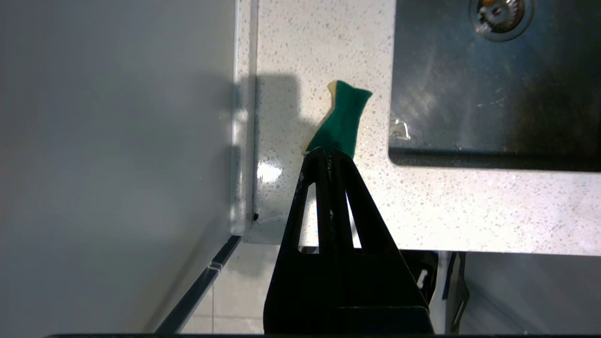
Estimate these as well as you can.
How distant is the surface at (314, 117) from the surface at (276, 28)?
1) 11.2 centimetres
2) 7.8 centimetres
1

Any idea how far the surface at (444, 140) is from the surface at (463, 172)?
1) 15.6 centimetres
2) 21.9 centimetres
3) 30.8 centimetres
4) 43.4 centimetres
2

The surface at (536, 80) from the surface at (489, 208), distance?
1) 130.2 centimetres
2) 84.4 centimetres
3) 35.5 centimetres
4) 54.7 centimetres
3

Find the distance between the surface at (536, 80) and the camera.
1) 54.7 centimetres
2) 34.4 centimetres
1

Report the depth value at the surface at (314, 117).
1) 22.4 centimetres
2) 35.3 centimetres
3) 14.2 centimetres
2

How far into the scene is the surface at (463, 172), counting from the camera?
1) 35.2 centimetres
2) 81.5 centimetres
3) 53.6 centimetres
1

